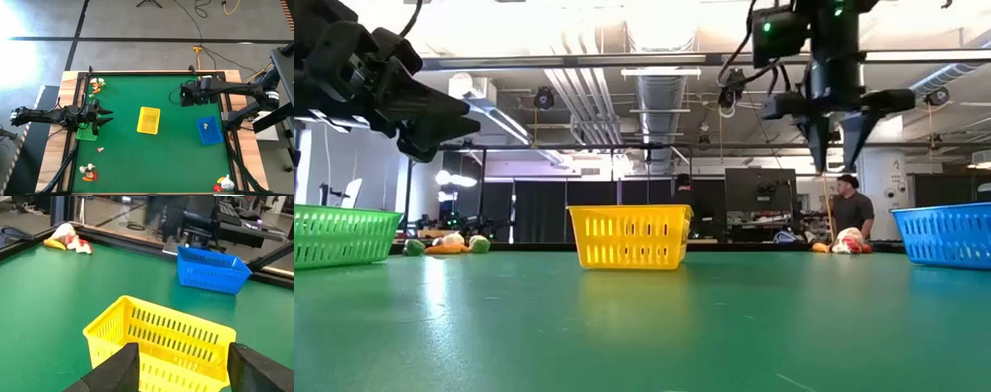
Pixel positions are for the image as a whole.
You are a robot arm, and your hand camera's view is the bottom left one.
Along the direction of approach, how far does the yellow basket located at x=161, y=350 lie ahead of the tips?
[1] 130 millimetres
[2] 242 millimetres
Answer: [2]
